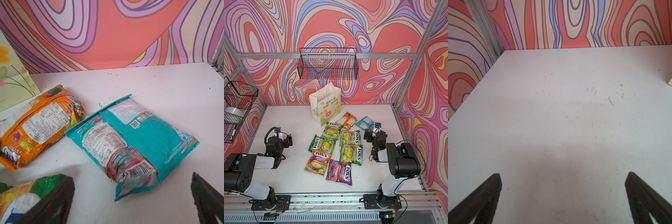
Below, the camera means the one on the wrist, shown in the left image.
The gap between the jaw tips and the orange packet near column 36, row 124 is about 18 cm.
